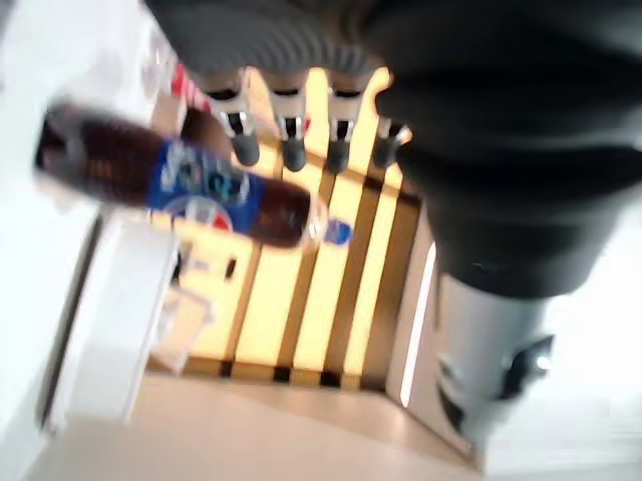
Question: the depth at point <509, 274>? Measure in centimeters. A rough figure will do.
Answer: About 7 cm from the camera.

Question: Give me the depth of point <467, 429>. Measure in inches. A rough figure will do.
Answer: About 4 in.

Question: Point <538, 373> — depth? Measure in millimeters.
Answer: Close to 77 mm.

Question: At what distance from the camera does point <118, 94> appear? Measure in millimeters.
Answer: It's 285 mm away.

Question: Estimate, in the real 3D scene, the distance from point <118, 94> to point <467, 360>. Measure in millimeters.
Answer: roughly 351 mm

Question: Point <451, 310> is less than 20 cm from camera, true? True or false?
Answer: True

